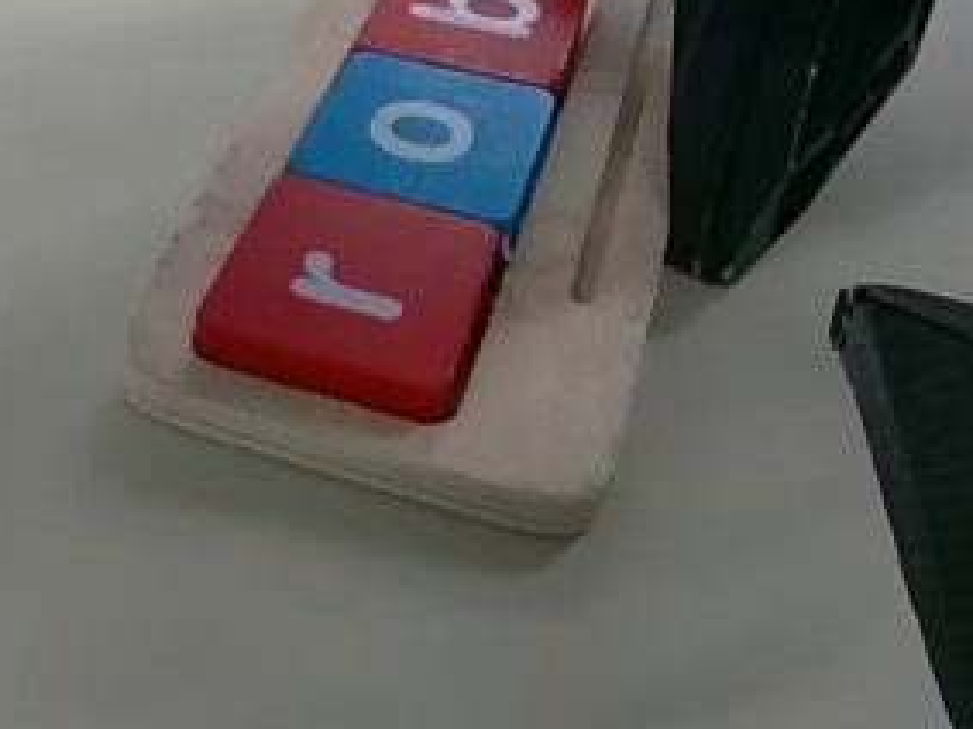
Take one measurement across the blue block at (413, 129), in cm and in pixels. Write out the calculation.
Physical size ≈ 3.4 cm
Edges: (325, 100), (537, 170)
Size in the image = √((537 - 325)² + (170 - 100)²) = 223 px
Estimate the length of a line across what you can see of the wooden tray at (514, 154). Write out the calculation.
Physical size ≈ 6.5 cm
Edges: (265, 86), (663, 195)
Size in the image = √((663 - 265)² + (195 - 86)²) = 413 px
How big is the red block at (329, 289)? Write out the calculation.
Physical size ≈ 3.6 cm
Edges: (225, 261), (484, 332)
Size in the image = √((484 - 225)² + (332 - 261)²) = 269 px
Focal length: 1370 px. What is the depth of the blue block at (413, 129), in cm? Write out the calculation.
Distance from the camera = focal length × physical size / size in the image = 1370 × 3.4 / 223 = 20.9 cm
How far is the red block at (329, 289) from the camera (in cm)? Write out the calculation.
Distance from the camera = focal length × physical size / size in the image = 1370 × 3.6 / 269 = 18.3 cm
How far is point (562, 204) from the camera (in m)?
0.204
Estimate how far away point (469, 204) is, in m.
0.194
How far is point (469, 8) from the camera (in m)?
0.233
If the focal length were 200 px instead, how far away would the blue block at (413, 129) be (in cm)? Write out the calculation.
Distance from the camera = focal length × physical size / size in the image = 200 × 3.4 / 223 = 3.0 cm
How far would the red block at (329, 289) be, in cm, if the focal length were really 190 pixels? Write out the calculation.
Distance from the camera = focal length × physical size / size in the image = 190 × 3.6 / 269 = 2.5 cm
